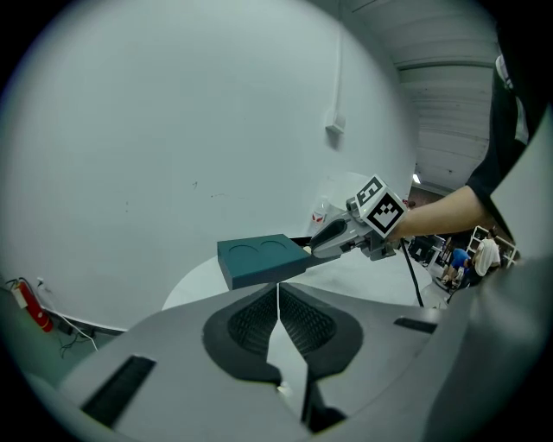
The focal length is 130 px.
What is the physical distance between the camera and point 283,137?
0.435 m

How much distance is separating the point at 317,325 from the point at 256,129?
0.501 metres

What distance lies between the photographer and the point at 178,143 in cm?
30.2

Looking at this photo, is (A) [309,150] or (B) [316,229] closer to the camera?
(A) [309,150]

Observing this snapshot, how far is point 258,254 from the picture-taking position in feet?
1.114

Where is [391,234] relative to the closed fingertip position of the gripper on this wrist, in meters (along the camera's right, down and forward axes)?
(0.215, -0.028, 0.090)

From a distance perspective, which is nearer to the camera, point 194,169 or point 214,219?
point 194,169

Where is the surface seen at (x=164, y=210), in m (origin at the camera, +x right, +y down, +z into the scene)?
(-0.355, -0.035, 0.346)

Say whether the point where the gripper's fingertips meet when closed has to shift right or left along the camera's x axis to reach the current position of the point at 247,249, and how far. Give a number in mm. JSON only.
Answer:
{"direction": "left", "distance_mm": 83}

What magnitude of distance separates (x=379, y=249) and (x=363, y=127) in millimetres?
757

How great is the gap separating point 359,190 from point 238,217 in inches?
15.39

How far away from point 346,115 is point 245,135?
0.527 meters

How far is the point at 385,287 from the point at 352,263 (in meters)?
0.161

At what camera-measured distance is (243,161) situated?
16.23 inches

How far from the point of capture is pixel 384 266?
0.488 m

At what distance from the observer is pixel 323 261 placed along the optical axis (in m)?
0.449

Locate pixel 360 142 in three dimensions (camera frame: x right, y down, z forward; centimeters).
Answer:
(49.3, -45.6, 60.3)

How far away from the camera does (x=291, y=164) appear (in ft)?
1.604

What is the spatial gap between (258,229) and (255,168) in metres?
0.236

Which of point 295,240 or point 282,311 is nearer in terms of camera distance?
point 282,311

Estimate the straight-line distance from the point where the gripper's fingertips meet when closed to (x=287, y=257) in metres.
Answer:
0.244

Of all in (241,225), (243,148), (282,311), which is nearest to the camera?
(282,311)

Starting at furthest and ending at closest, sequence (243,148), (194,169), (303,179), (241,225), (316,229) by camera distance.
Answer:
1. (316,229)
2. (303,179)
3. (241,225)
4. (243,148)
5. (194,169)

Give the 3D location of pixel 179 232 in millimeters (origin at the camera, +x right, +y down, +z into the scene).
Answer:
(-329, 40, 390)

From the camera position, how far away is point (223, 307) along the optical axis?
6.7 cm

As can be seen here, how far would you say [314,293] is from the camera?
3.42 inches

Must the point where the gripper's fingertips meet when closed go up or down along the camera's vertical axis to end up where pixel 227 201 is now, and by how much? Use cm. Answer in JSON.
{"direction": "up", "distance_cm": 12.2}
